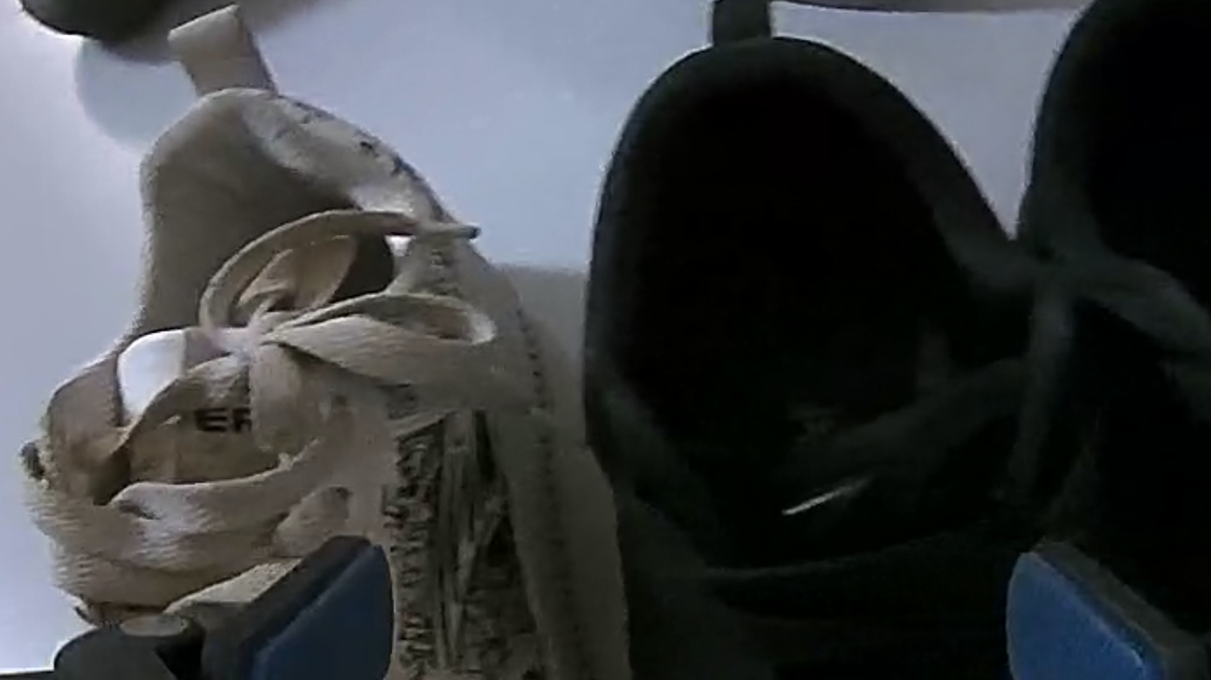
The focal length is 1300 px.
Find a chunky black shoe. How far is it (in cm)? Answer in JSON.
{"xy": [826, 356], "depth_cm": 29.8}
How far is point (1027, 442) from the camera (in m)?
0.204
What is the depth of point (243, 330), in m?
0.243
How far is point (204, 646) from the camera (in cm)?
9.6
